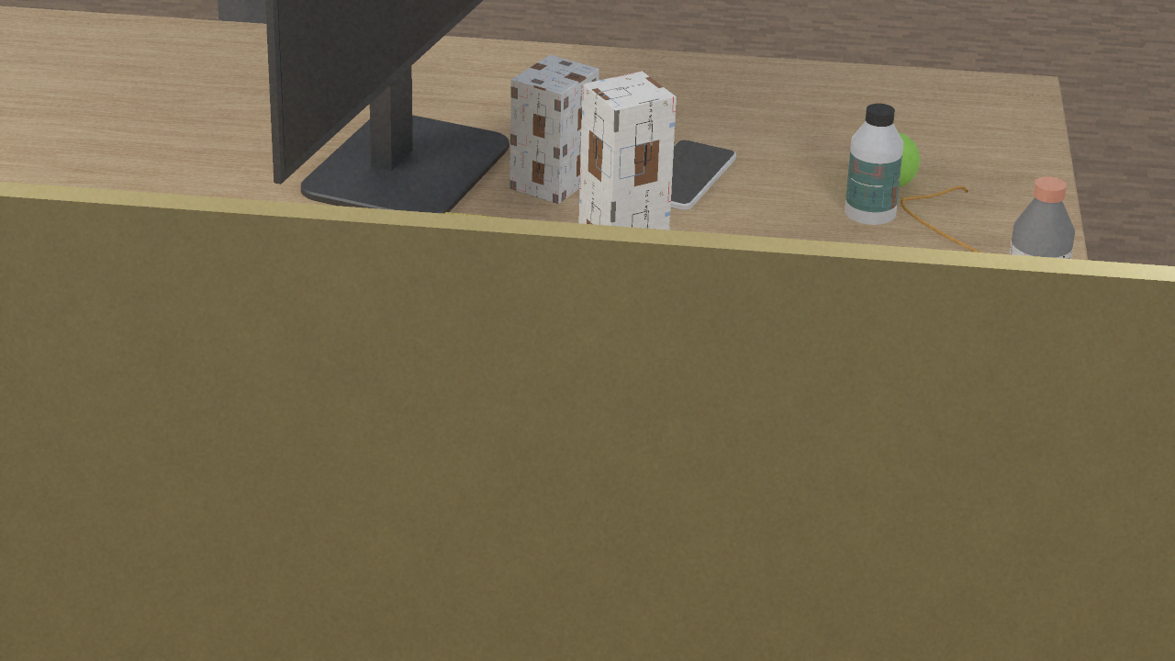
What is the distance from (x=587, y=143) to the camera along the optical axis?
2343mm

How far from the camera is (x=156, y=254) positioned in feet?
5.212

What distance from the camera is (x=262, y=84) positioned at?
9.186 ft

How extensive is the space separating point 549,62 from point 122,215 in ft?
3.413

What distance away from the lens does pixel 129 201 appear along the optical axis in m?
1.576

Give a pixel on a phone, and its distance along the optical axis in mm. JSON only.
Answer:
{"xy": [696, 171], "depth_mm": 2620}

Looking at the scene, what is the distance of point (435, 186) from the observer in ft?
8.424

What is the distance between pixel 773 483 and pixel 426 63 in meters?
1.339

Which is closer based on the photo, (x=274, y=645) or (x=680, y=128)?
(x=274, y=645)

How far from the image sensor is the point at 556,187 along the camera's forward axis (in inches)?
100.49

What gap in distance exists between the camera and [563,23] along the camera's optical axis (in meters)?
4.553

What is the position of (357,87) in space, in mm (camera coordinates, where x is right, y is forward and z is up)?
(-237, 2441, 250)

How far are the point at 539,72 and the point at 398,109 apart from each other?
164 millimetres

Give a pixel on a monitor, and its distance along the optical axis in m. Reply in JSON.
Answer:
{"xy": [354, 72], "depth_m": 2.427}

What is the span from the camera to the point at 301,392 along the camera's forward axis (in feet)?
5.360

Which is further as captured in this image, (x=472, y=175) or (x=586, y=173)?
(x=472, y=175)

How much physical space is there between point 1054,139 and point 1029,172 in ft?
0.312

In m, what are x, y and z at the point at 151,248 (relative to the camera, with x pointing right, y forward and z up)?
(-0.292, 1.586, 0.055)

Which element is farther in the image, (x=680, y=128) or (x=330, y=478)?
(x=680, y=128)
